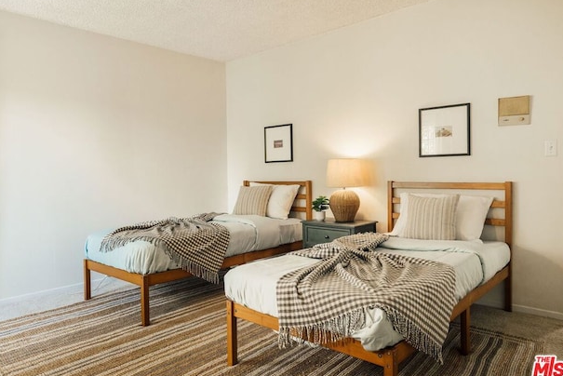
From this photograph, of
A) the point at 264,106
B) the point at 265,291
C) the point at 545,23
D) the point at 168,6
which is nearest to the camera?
the point at 265,291

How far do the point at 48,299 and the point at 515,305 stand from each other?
3933 millimetres

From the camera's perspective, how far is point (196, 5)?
359 cm

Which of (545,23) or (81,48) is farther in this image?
(81,48)

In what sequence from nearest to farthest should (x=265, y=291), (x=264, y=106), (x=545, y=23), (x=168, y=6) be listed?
(x=265, y=291), (x=545, y=23), (x=168, y=6), (x=264, y=106)

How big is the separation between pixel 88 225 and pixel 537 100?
4146 millimetres

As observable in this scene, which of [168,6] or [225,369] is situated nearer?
[225,369]

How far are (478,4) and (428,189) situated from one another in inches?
60.1

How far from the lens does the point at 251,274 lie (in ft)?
7.47

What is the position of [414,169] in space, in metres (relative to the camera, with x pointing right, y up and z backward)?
(1.19, 0.16, -3.69)

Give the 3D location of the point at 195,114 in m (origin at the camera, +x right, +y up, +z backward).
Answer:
(-1.07, 0.91, -5.17)

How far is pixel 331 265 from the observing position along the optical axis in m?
2.28

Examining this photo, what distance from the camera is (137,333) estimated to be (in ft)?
9.40

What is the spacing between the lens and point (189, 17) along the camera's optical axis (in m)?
3.86

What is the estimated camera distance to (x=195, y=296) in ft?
12.1

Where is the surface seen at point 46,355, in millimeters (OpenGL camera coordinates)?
(-1460, -1036, -2553)

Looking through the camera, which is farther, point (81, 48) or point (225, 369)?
point (81, 48)

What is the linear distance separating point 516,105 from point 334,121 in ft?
5.57

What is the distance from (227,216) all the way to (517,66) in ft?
9.48

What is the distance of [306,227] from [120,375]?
216cm

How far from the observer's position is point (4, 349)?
2651mm

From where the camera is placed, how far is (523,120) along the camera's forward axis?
3.11 metres

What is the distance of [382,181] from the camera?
3.93 metres
